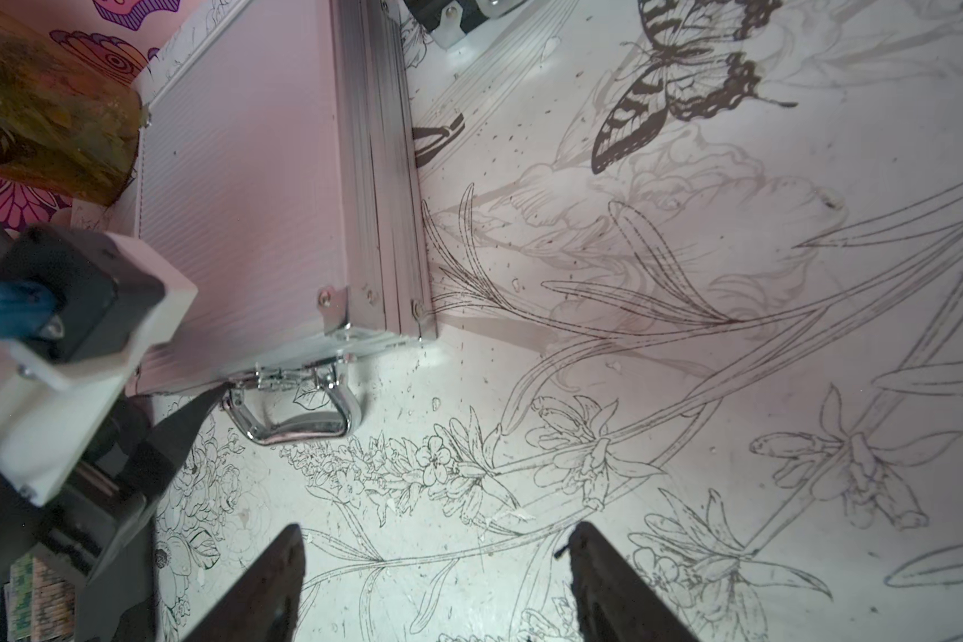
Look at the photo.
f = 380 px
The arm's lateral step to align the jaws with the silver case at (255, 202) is 99 mm to the left.
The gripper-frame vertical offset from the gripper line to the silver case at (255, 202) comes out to 54 mm up.
